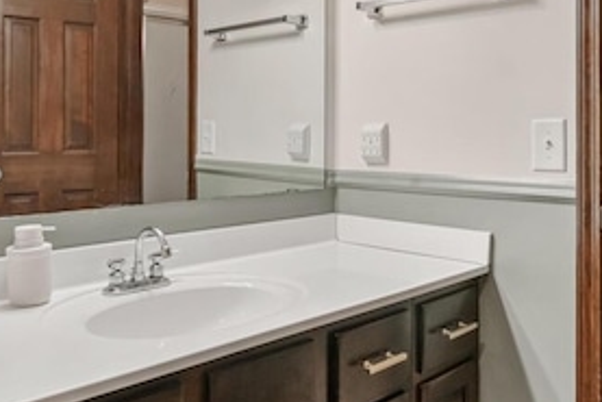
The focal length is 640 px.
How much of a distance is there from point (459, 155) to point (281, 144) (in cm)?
54

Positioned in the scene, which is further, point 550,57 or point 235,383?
point 550,57

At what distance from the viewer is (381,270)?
1.71 meters

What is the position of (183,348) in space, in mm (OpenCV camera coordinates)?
(-189, 234, 1077)

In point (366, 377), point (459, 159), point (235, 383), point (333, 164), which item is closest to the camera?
point (235, 383)

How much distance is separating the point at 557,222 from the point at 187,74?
105cm

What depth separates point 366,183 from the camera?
199cm

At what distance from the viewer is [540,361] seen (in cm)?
166

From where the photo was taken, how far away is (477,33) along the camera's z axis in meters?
1.68

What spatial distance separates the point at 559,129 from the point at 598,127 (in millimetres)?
94

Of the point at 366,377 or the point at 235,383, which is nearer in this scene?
the point at 235,383

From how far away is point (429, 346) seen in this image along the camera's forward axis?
1596mm

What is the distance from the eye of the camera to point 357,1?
1955mm

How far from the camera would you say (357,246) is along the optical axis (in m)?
2.00

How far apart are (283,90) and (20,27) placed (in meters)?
0.79

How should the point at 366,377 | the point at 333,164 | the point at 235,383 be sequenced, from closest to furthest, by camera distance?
1. the point at 235,383
2. the point at 366,377
3. the point at 333,164

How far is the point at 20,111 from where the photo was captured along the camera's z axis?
1444mm

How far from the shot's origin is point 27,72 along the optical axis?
4.74 ft

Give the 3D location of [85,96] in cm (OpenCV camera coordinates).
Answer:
(-52, -26, 154)

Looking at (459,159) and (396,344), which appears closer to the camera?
(396,344)

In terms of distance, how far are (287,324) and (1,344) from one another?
490 mm

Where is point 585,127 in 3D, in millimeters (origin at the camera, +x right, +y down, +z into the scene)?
(676, -178, 1489)

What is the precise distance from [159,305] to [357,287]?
450 mm
